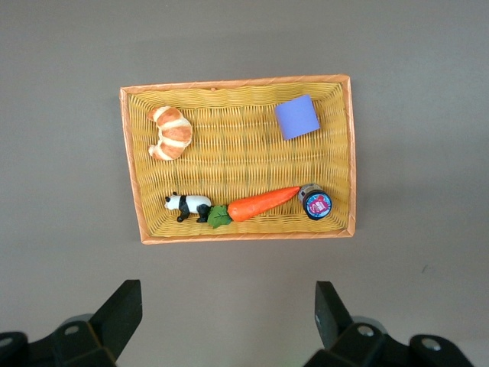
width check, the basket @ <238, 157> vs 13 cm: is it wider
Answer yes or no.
Yes
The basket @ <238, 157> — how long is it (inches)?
16 in
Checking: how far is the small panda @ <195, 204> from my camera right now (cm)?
56 cm
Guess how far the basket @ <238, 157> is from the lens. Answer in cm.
58 cm
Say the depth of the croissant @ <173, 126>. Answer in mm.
525 mm
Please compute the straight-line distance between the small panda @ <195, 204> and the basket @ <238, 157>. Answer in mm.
123 mm
